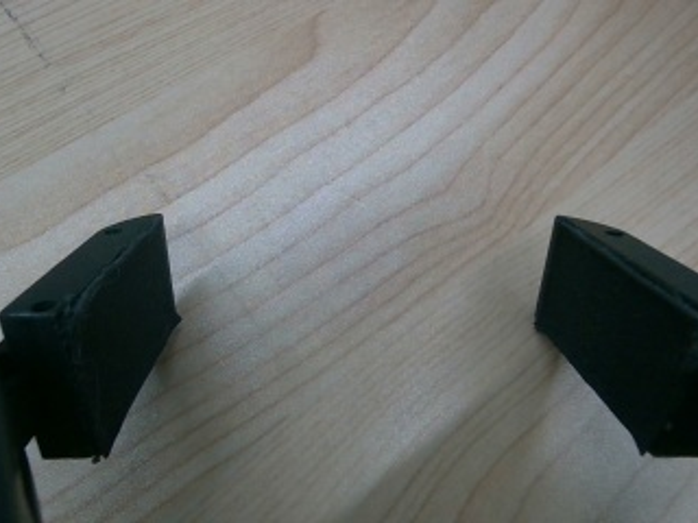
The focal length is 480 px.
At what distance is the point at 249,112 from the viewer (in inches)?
4.96

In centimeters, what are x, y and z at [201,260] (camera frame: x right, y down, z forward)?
(-3.4, 0.0, 10.8)

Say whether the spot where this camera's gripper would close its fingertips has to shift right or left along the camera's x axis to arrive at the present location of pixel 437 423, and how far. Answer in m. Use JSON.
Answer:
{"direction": "right", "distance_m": 0.018}

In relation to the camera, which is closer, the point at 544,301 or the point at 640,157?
the point at 544,301

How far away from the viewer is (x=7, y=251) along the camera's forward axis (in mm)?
105

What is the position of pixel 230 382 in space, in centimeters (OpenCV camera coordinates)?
(-2.5, 2.5, 9.8)

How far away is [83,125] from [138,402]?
74 millimetres

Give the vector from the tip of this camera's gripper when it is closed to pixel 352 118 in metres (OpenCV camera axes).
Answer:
(0.001, -0.034, 0.020)

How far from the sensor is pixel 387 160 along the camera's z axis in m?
0.123

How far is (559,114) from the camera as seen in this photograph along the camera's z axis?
0.435ft

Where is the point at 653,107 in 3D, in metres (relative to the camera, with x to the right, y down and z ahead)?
(0.085, -0.043, 0.135)

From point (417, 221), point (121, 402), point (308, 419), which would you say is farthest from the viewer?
point (417, 221)

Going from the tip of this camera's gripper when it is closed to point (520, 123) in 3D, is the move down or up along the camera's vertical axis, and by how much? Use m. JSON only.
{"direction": "up", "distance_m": 0.033}

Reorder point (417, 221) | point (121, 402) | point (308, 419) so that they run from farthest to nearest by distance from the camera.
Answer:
point (417, 221) > point (308, 419) > point (121, 402)

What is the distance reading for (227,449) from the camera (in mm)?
93

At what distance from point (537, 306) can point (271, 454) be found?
0.066 meters

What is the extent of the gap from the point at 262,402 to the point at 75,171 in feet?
0.245

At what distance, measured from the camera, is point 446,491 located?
0.303 ft

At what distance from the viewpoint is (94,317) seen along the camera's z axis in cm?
6.5

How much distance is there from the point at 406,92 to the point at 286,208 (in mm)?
49

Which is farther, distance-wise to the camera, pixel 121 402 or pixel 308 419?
pixel 308 419

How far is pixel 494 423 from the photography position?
98 mm

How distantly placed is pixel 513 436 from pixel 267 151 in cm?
8.8

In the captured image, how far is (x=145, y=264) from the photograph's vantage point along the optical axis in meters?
0.080

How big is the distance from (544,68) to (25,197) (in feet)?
0.472

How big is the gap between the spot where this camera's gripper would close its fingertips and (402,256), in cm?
1.4
